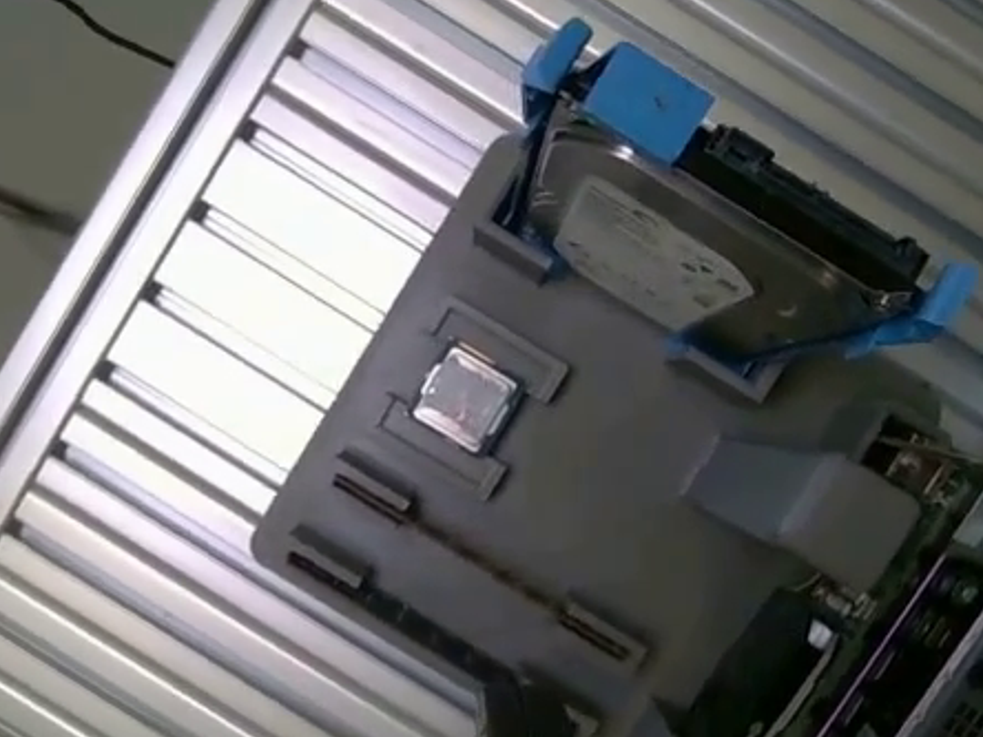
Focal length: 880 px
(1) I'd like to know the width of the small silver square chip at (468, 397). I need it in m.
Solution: 0.036 m.
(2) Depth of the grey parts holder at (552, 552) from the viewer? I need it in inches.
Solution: 14.1 in.
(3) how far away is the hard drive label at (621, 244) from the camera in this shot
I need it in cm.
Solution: 27.6 cm.
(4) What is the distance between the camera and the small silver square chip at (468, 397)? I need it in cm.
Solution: 34.6 cm.
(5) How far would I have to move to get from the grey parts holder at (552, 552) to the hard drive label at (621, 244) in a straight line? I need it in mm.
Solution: 136 mm.
